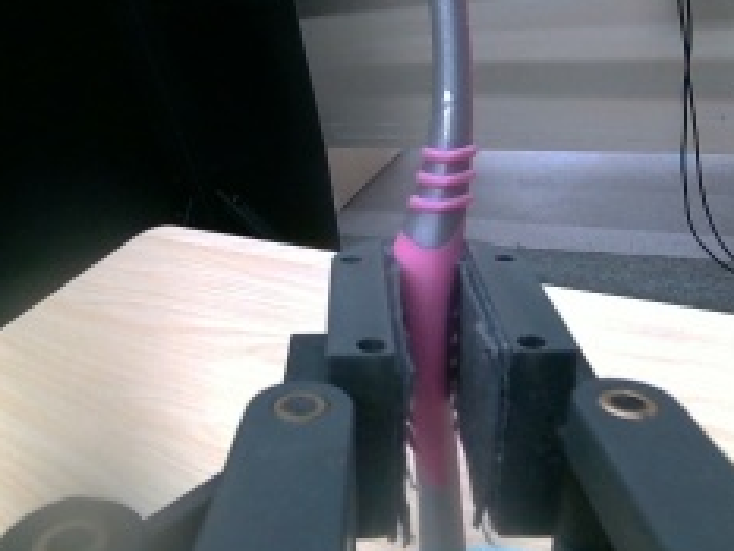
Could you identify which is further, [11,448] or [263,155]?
[263,155]

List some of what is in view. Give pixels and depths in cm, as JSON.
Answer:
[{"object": "toothbrush", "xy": [436, 259], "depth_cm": 10.4}]

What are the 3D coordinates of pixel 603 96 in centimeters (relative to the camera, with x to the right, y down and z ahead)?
(46.0, -35.0, 132.6)

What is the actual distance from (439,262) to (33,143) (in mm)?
1314

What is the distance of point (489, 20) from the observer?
4.425ft

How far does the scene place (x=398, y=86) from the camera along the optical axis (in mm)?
1535

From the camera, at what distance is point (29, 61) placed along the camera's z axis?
1216mm

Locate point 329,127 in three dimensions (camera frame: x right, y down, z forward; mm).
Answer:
(-95, -370, 1702)

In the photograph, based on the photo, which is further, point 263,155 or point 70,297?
point 263,155

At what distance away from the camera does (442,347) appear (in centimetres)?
10.5

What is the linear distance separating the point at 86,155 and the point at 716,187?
1279 millimetres

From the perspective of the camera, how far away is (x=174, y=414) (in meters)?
0.395

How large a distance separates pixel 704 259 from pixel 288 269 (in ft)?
3.924

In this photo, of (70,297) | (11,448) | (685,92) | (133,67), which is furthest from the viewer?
(133,67)

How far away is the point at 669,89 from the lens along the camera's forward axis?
1260mm

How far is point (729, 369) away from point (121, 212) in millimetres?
1294

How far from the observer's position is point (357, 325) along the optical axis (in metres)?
0.083

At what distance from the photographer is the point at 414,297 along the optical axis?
0.345 ft
